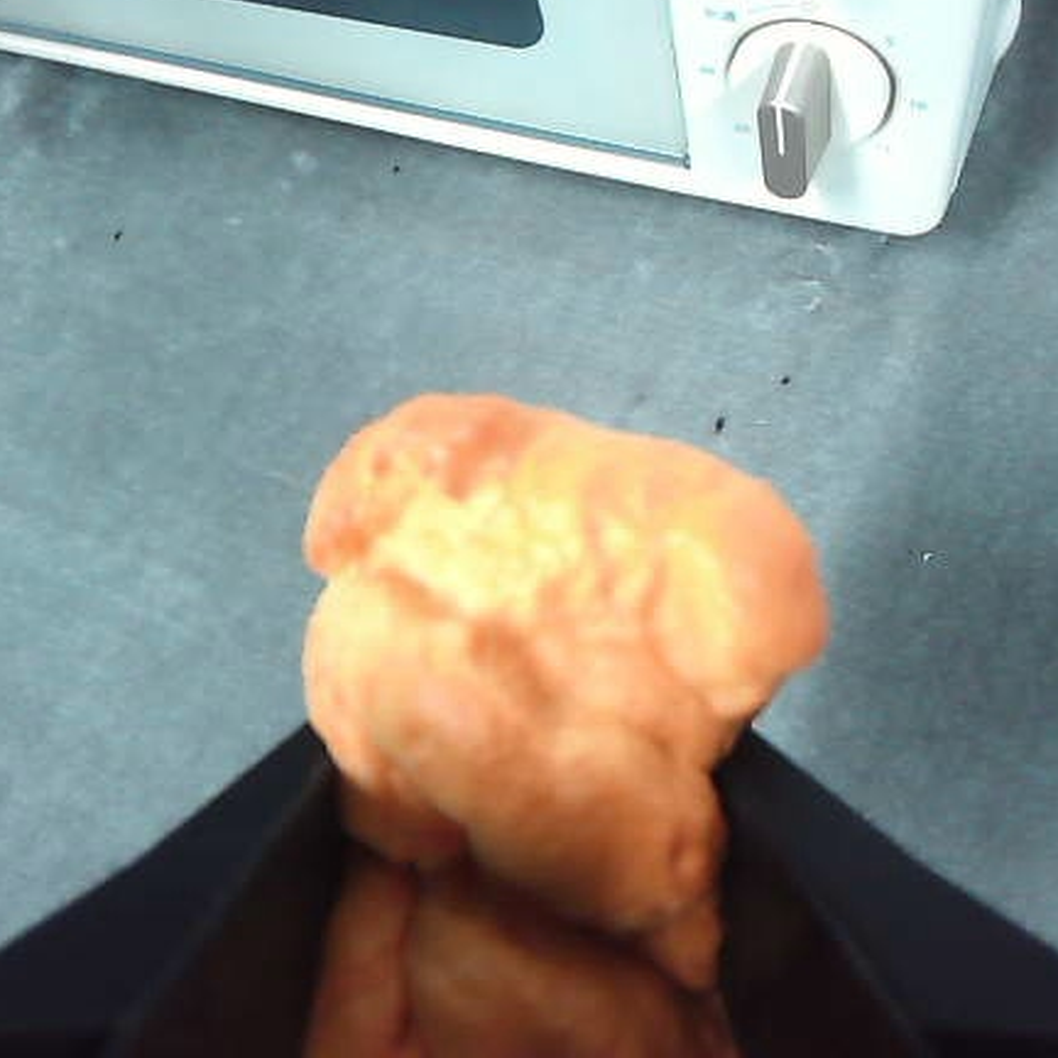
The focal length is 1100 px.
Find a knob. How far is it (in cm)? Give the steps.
Location: (794, 96)
Endpoints: (794, 42), (794, 197)
Size in the image = 197 − 42 = 155 px
Physical size ≈ 3.3 cm
Distance = focal length × physical size ÷ size in the image = 1100 × 3.3 ÷ 155 = 23.4 cm
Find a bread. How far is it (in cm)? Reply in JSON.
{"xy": [557, 642], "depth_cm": 10.3}
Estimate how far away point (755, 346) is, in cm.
30.9
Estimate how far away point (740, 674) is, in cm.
10.4
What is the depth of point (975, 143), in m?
0.317
